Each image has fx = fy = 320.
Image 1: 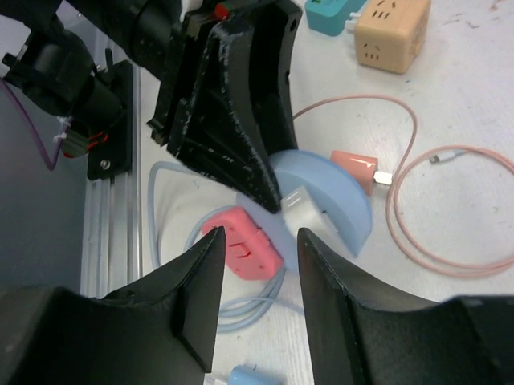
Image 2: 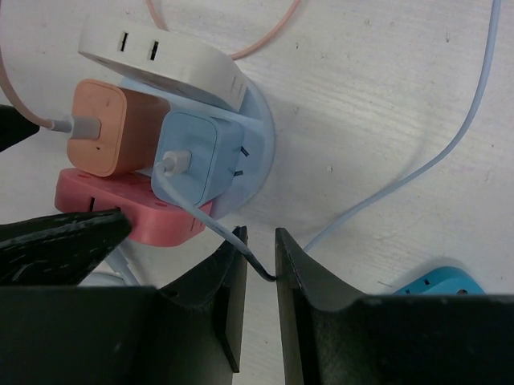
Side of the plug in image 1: right.
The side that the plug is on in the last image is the left.
